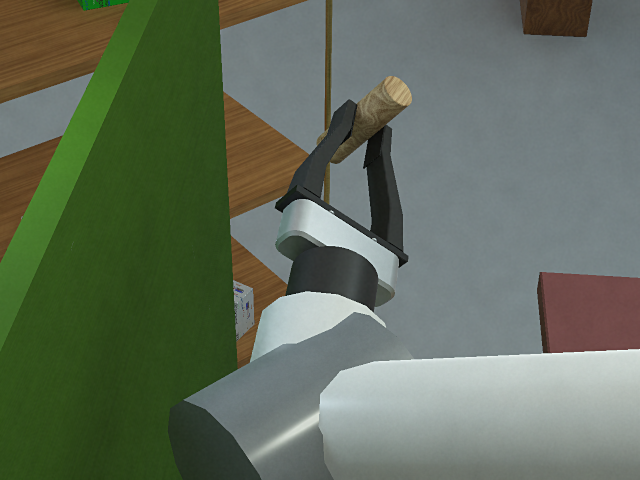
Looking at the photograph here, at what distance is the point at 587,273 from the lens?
2361 mm

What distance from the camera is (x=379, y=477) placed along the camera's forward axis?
1.798ft

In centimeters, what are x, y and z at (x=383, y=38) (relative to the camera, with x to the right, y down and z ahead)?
(17.6, -55.9, 316.7)

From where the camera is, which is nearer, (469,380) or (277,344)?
(469,380)

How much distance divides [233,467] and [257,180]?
105.0cm

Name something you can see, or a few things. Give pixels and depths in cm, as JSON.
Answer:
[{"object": "cylinder", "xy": [373, 114], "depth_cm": 76.3}]

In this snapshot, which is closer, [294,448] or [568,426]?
[568,426]

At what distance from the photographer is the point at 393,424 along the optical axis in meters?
0.542

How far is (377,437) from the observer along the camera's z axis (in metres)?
0.546

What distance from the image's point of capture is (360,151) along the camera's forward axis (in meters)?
2.717

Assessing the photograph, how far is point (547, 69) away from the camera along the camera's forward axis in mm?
3035

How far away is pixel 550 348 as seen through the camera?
1127mm

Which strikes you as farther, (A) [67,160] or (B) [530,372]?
(A) [67,160]

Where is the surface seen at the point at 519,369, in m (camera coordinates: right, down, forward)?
(0.092, 0.060, 0.527)

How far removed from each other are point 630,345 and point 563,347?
2.64 inches

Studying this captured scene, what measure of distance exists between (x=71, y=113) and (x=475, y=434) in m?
2.460

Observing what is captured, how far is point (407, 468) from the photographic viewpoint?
1.763ft

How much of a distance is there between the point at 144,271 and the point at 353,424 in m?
0.311
